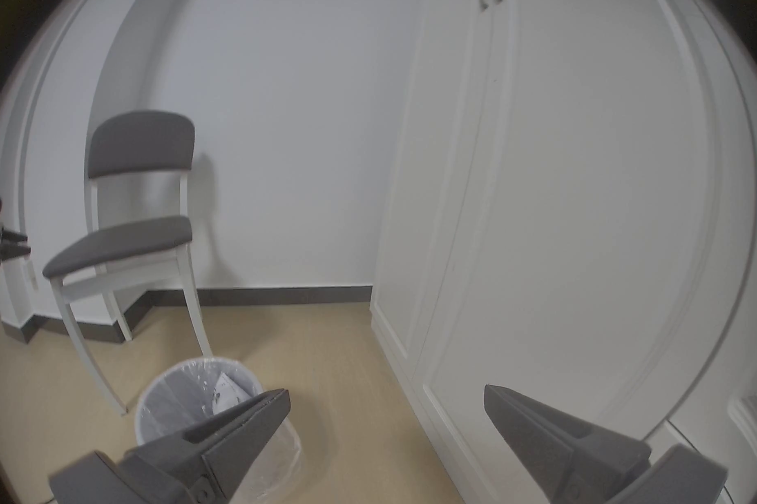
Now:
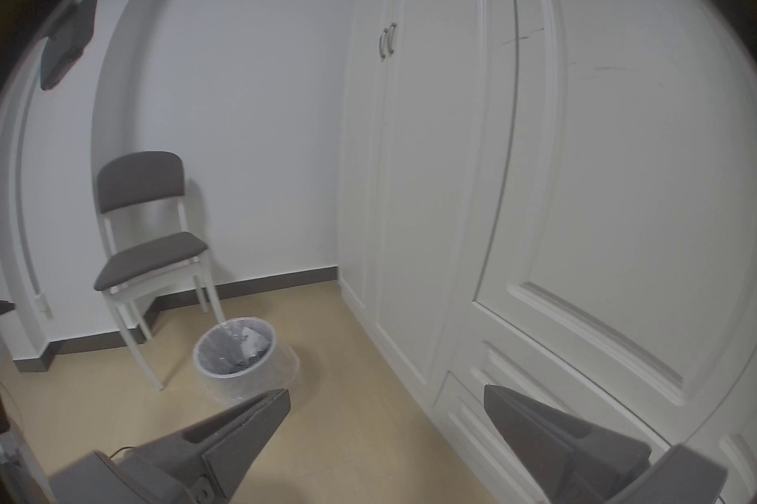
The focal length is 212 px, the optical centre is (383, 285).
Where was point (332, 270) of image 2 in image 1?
[364, 290]
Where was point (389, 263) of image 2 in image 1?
[476, 308]
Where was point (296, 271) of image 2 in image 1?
[317, 286]
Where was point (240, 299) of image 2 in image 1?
[244, 310]
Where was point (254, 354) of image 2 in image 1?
hidden
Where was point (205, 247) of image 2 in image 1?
[188, 239]
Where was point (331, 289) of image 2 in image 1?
[359, 314]
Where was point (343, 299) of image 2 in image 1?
[372, 331]
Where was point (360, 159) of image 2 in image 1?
[433, 141]
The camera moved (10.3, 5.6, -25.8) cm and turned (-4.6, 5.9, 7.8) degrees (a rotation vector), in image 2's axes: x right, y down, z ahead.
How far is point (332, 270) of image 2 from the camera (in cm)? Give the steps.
In image 1: (364, 290)
Lens distortion: small
Without the rotation = (364, 290) rotated by (4.6, -5.9, -7.8) degrees = (341, 277)
Parallax in x = 341 - 332 = 9 px, too small to triangulate
Estimated depth ≈ 130.5 cm
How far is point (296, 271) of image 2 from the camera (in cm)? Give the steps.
In image 1: (317, 286)
Lens distortion: small
Without the rotation = (317, 286) rotated by (4.6, -5.9, -7.8) degrees = (292, 280)
Parallax in y = 280 - 271 = 9 px, too small to triangulate
Estimated depth ≈ 119.3 cm
